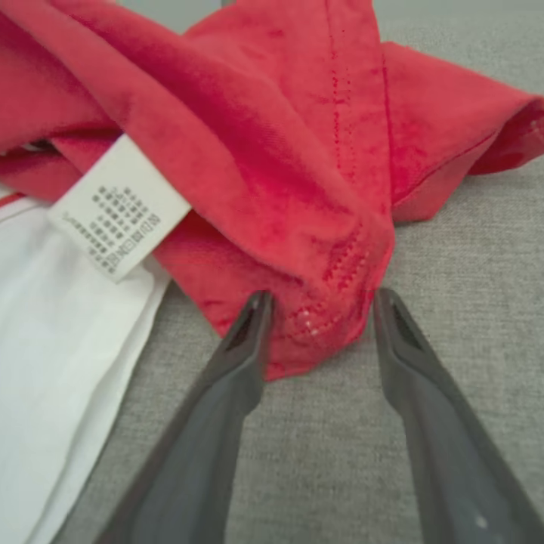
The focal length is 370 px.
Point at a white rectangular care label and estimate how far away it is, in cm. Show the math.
Position in the image: (119, 208)
Endpoints: (80, 249), (158, 171)
Size in the image = √((158 - 80)² + (249 - 171)²) = 110 px
True size ≈ 3.0 cm
Distance from the camera = focal length · true size / size in the image = 370 · 3.0 / 110 = 10.1 cm
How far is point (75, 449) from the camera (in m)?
0.10
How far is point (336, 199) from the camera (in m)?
0.09
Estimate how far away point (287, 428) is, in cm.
9.7
